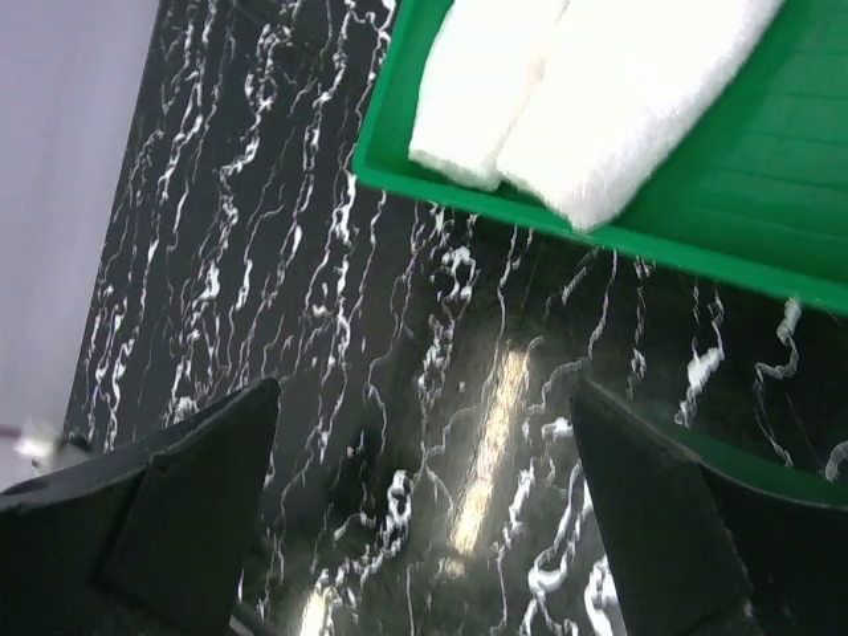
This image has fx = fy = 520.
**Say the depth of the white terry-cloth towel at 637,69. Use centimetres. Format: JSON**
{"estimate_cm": 26.9}

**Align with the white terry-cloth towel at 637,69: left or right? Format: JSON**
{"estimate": "right"}

